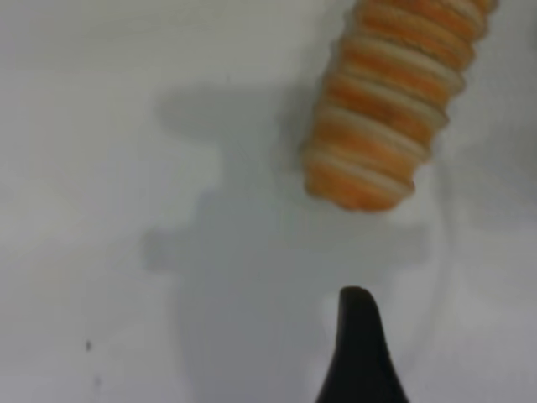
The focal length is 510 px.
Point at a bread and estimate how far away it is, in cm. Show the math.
Location: (394, 110)
Opposite edges: (327, 66), (447, 115)
Size in pixels = √((447 - 327)² + (115 - 66)²) = 130 px
Physical size ≈ 6.4 cm
Depth = focal length × physical size / size in pixels = 510 × 6.4 / 130 = 25.1 cm
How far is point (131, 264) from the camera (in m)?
0.292
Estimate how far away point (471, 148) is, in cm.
28.9
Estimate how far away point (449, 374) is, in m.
0.300
